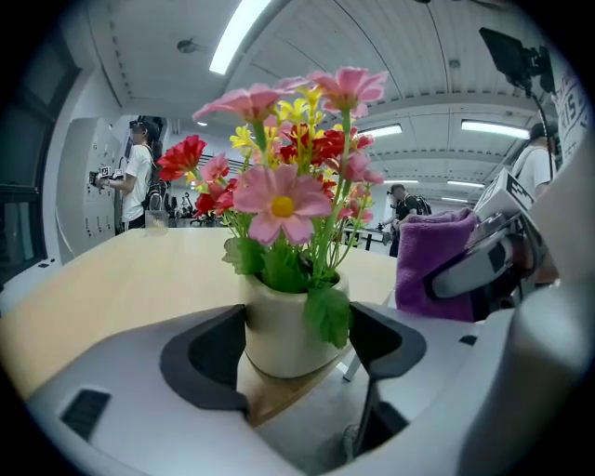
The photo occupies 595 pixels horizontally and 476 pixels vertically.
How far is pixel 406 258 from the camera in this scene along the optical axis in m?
0.11

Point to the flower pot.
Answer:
(279, 339)

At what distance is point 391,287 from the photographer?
0.29m
